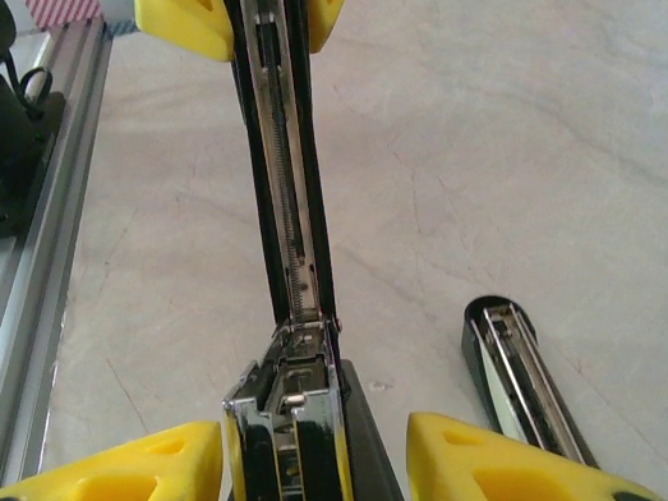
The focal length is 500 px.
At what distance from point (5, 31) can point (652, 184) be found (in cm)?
44.2

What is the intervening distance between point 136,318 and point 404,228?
0.549ft

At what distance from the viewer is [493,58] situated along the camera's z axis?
444mm

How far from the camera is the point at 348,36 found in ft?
1.654

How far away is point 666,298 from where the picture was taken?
0.849ft

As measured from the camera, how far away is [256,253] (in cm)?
30.7

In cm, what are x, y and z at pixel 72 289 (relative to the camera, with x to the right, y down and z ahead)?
(-16.3, 2.4, 30.1)

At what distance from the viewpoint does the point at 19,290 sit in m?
0.305

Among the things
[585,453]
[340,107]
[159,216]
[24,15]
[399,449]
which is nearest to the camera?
[585,453]

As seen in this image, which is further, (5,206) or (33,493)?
(5,206)

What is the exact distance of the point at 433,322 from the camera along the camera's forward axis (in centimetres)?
26.1

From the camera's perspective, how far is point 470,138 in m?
0.367

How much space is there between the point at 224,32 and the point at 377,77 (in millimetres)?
310

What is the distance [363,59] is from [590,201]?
0.820 feet

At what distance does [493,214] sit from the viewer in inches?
12.28

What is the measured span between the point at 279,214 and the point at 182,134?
0.299m

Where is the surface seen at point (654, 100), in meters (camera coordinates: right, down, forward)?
(0.232, -0.109, 0.377)

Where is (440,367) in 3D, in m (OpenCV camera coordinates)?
(0.051, 0.056, 0.243)

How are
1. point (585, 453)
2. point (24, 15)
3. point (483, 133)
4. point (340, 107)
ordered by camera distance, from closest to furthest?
point (585, 453)
point (483, 133)
point (340, 107)
point (24, 15)

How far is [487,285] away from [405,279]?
0.142 feet

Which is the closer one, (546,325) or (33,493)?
(33,493)

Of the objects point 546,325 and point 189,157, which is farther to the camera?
point 189,157

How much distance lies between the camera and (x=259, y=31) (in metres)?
0.149
